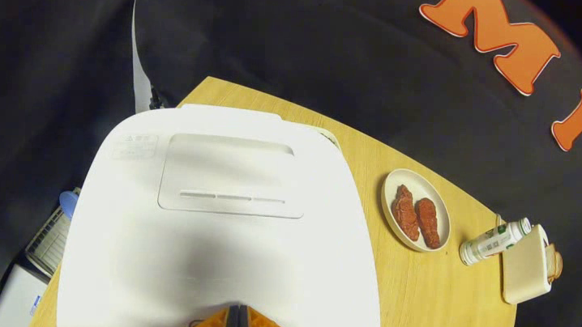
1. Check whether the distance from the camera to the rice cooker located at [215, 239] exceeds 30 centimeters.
No.
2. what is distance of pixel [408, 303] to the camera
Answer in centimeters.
The camera is 35.6 centimeters from pixel [408, 303].
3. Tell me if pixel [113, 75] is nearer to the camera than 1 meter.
Yes.
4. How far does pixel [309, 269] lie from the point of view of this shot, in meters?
Approximately 0.143 meters.
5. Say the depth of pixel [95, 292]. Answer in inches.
Close to 3.5 inches.
